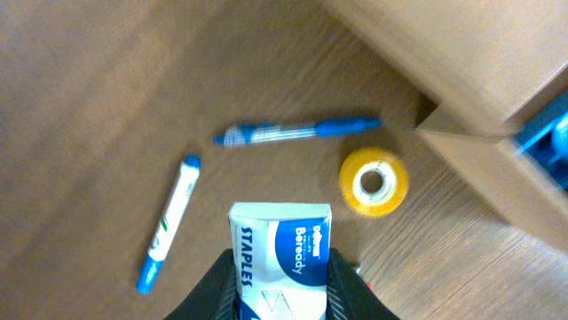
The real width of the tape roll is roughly 0.056 m.
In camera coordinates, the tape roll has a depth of 0.242 m.
